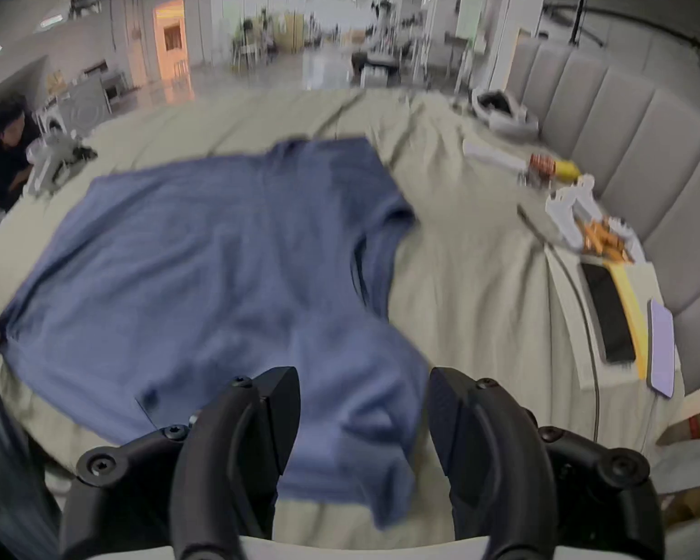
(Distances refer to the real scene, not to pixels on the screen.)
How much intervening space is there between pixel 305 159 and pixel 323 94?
0.480 m

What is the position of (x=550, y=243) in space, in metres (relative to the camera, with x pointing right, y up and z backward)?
(0.302, 0.051, -0.310)

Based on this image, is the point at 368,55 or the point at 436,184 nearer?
the point at 436,184

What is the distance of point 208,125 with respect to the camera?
52.5 cm

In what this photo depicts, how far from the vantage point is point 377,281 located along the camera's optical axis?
26.5cm

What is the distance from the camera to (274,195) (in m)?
0.344

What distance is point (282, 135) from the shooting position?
0.466 meters

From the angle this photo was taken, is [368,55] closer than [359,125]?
No

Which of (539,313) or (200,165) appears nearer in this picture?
(539,313)

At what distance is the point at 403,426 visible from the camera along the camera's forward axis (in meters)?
0.178

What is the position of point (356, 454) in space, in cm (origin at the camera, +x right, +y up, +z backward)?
(0.3, -13.0, -16.6)

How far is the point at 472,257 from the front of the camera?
290 millimetres

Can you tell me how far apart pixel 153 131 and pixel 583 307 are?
1.055 metres

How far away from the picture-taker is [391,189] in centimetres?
34.1

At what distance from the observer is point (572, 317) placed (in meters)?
0.239

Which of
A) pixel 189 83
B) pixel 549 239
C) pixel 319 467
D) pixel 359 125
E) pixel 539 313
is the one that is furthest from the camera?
pixel 189 83

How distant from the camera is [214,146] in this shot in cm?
44.3

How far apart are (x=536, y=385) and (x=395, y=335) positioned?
0.157 m

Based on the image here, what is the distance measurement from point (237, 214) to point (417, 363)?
11.09 inches

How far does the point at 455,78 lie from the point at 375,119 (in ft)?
14.483

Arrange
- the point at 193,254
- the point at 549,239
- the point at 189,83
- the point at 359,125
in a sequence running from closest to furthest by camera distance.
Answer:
the point at 193,254, the point at 549,239, the point at 359,125, the point at 189,83

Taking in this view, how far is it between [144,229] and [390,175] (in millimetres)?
387

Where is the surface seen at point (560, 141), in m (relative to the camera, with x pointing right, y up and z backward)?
(0.570, 0.371, -0.478)
